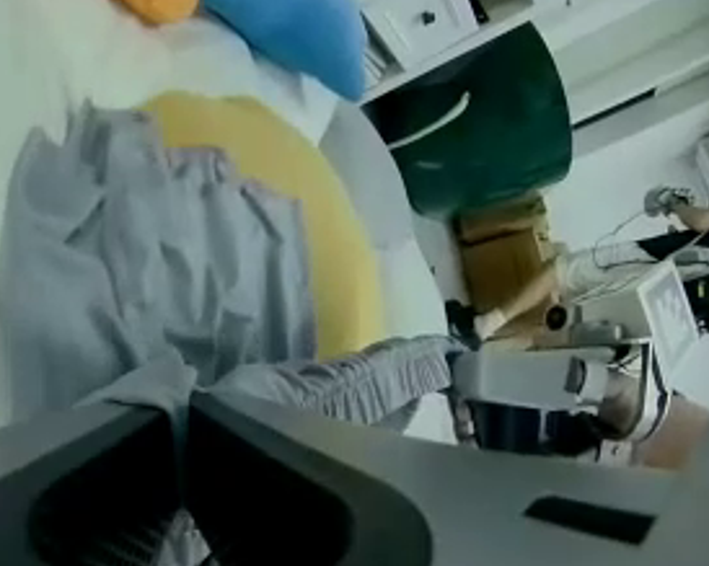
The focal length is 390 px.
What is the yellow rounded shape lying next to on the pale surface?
It is lying next to the crumpled grey fabric, which partly covers it.
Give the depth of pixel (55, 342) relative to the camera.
0.132 m
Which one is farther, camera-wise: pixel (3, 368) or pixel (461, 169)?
pixel (461, 169)
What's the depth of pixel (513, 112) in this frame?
1.320 m
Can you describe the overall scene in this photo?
A gripper is holding part of a piece of grey fabric over a pale surface indoors. Colourful soft-looking items lie nearby, and the view is tilted. In the background there are white furniture, a cardboard box, a person and another piece of robotic-looking equipment.
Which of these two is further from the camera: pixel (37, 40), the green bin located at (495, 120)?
the green bin located at (495, 120)
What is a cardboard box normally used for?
It is normally used for packing, storing or shipping things.
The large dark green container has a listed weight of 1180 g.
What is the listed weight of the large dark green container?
Its listed weight is 1180 g.
